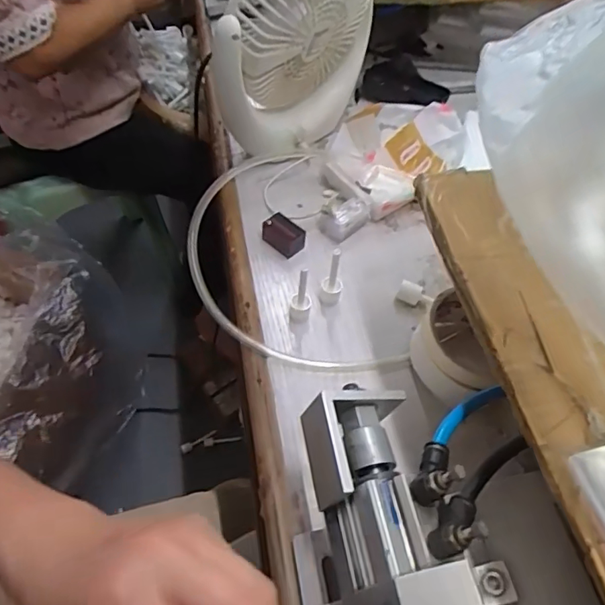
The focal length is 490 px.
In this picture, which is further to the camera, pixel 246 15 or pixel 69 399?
pixel 69 399

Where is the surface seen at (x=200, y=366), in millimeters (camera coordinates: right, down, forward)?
(-239, 150, 1156)

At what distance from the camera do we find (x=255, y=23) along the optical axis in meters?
0.435

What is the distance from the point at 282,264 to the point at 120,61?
23.22 inches

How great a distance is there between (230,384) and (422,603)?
91.5 cm

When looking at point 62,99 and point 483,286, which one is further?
point 62,99

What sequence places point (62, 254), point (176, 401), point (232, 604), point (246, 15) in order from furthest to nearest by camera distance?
point (176, 401) → point (62, 254) → point (246, 15) → point (232, 604)

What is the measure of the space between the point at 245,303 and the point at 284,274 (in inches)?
2.27

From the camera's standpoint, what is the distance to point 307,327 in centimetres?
44.1

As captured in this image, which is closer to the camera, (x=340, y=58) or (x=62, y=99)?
(x=340, y=58)

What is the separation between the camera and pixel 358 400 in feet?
1.007

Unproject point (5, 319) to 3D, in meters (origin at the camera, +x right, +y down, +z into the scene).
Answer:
(-0.554, 0.032, 0.919)

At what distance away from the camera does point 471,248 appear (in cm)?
31.0

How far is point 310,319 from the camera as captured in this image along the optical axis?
0.442m

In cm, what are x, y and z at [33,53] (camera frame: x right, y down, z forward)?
(-33.8, -31.4, 61.6)

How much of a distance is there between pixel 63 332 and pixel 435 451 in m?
0.609

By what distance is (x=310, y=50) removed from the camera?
19.30 inches

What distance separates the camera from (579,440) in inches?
9.11

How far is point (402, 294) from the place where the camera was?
1.484ft

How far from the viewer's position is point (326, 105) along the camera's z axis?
1.939ft

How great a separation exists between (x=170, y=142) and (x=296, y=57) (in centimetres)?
49.0

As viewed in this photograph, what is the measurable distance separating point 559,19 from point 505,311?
0.557 ft

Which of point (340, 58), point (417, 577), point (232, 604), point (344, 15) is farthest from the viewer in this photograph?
point (340, 58)
